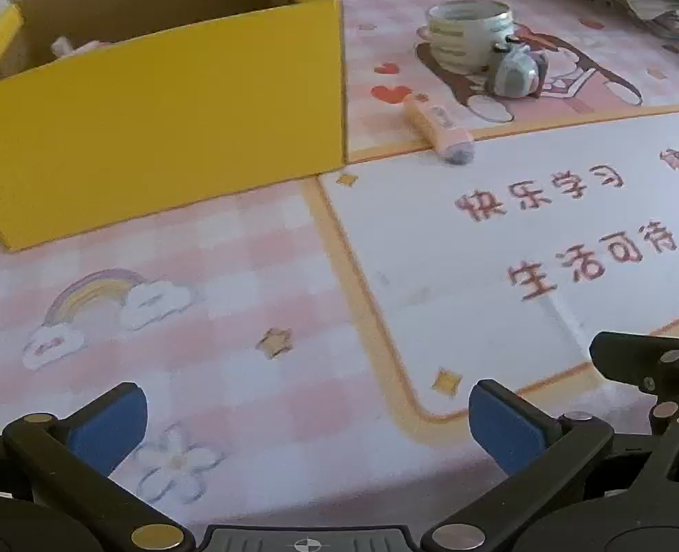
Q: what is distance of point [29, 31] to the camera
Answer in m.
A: Close to 0.367 m.
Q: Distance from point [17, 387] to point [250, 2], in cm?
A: Roughly 37.7 cm in a straight line.
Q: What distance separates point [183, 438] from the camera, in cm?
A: Estimated at 21.8 cm.
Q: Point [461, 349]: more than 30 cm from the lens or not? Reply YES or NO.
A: NO
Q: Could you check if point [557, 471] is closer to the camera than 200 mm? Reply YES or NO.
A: YES
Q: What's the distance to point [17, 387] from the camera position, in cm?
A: Depth: 23.2 cm.
